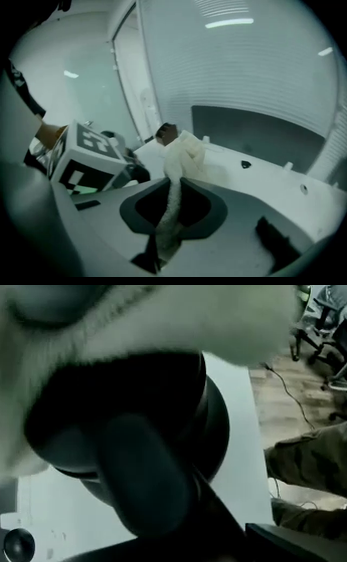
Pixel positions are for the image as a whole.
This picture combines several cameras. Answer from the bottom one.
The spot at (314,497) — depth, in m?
0.709 meters.

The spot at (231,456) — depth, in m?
0.246 meters.

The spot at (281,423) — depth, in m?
0.976 meters.

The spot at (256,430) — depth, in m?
0.258 meters.

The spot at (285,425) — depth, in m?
0.959 meters.

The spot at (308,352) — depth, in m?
1.263 meters.

